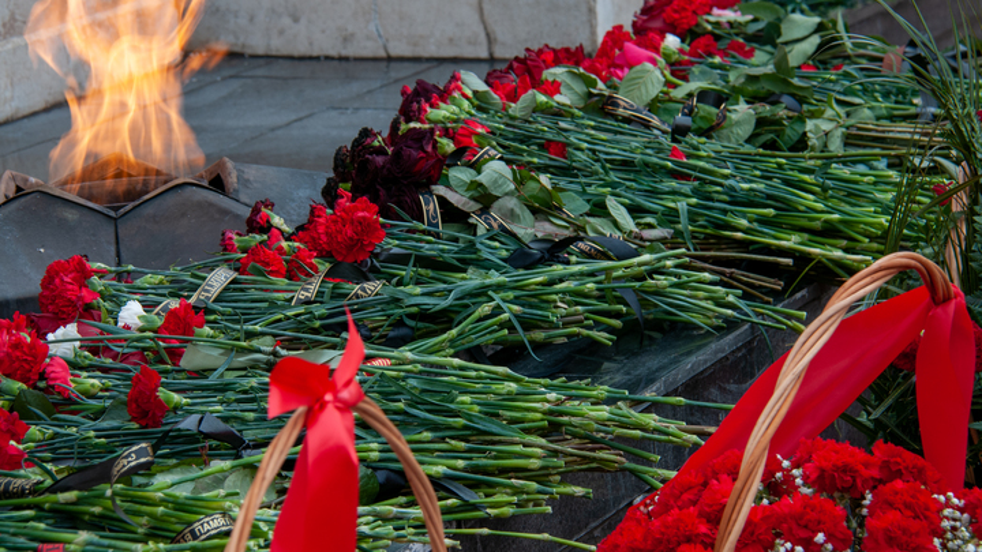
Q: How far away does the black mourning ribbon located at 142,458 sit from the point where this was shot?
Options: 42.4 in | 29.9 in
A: 42.4 in
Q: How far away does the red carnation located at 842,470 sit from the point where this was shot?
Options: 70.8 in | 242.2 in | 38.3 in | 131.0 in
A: 38.3 in
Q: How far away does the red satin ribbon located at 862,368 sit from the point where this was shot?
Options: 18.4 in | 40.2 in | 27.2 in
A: 40.2 in
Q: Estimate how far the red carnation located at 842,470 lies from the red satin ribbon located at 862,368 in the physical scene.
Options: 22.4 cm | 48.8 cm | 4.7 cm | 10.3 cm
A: 10.3 cm
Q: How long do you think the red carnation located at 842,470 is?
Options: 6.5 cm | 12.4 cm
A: 6.5 cm
